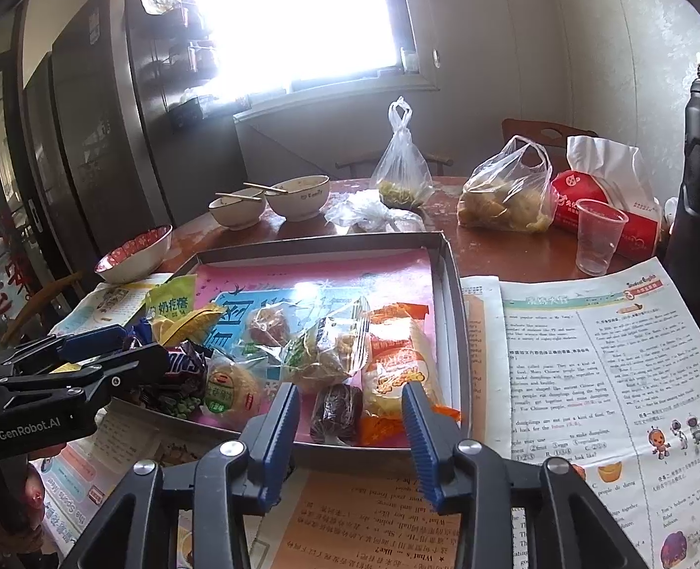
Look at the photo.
Operator: How much deeper does the point at [314, 261] sit in the image than the point at [256, 423], in cm?
Robot: 24.9
Operator: Going by depth from the camera, is the point at [196, 475] the nearer one relative to the point at [223, 70]? Yes or no?
Robot: yes
Operator: Say whether the point at [455, 292] sits closer to the lens than the point at [359, 78] does. Yes or no?
Robot: yes
